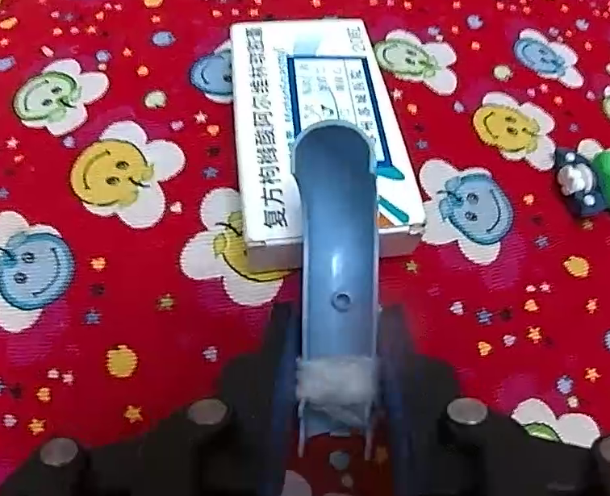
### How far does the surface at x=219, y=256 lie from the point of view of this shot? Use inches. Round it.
6 in

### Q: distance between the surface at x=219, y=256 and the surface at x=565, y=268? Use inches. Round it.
4 in

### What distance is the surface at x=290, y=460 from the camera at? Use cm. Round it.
12 cm

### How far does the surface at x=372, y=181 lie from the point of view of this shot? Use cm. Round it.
12 cm

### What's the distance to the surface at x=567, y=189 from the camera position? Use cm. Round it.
16 cm

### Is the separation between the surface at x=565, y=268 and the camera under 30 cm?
yes

